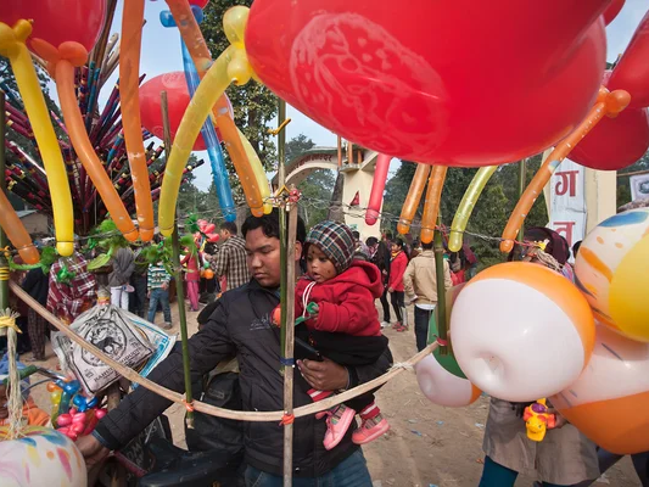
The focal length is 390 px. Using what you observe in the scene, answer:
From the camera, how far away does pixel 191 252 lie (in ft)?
5.43

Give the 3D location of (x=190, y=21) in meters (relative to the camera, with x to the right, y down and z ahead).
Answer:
(-0.32, -0.52, 0.92)

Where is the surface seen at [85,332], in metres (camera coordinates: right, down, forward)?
(-1.02, 0.38, 1.67)

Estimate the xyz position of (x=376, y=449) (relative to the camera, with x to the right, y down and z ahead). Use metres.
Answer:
(0.45, 1.79, 3.41)

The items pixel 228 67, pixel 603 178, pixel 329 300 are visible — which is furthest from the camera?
pixel 603 178

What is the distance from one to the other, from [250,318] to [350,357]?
41 cm

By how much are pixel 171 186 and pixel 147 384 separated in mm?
638

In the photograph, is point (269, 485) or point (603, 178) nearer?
point (269, 485)

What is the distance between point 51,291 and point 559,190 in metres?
6.88

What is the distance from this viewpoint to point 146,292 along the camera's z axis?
761cm

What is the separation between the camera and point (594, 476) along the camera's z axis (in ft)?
6.34

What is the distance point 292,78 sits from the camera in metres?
0.73

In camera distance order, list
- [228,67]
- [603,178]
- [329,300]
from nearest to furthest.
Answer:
[228,67] → [329,300] → [603,178]

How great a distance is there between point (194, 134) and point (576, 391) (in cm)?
137

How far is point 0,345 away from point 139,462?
17.8ft

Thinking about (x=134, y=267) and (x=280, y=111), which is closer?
(x=280, y=111)

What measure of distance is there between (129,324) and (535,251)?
1.74 m

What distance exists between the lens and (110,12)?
1.46 metres

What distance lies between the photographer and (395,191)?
47.2m

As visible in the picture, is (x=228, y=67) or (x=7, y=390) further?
(x=7, y=390)

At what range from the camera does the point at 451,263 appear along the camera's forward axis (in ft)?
18.6

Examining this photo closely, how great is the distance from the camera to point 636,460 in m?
1.99

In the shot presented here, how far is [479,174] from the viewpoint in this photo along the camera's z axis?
4.53 ft
